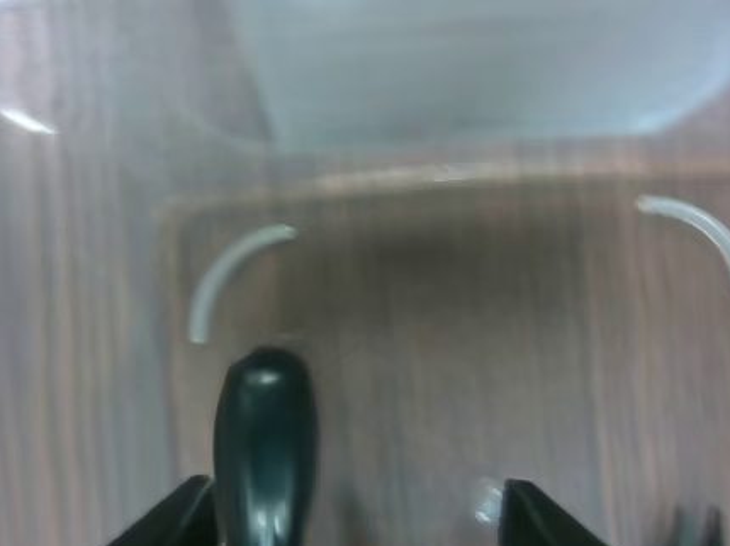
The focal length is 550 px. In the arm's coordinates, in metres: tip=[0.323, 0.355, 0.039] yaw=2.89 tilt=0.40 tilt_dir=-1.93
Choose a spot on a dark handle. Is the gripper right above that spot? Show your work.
Dark handle: at (267, 416)
Where the gripper would land: (352, 429)
Offset right in the picture ~ -0.019 m
Offset up in the picture ~ 0.007 m
Picture right, in the arm's axes = (cos(yaw), sin(yaw)) = (cos(2.89), sin(2.89)) = (-0.969, 0.249)
Picture up, in the arm's axes = (-sin(yaw), cos(yaw)) = (-0.249, -0.969)
Move = offset right * picture right + offset up * picture up = -0.019 * (-0.969, 0.249) + 0.007 * (-0.249, -0.969) = (0.017, -0.012) m
New position = tip + move = (0.323, 0.355) + (0.017, -0.012) = (0.340, 0.343) m
Distance to move = sqrt(0.017**2 + (-0.012)**2) = 0.021 m
Lined up (within 0.02 m)? 0.021 >= 0.02, so no
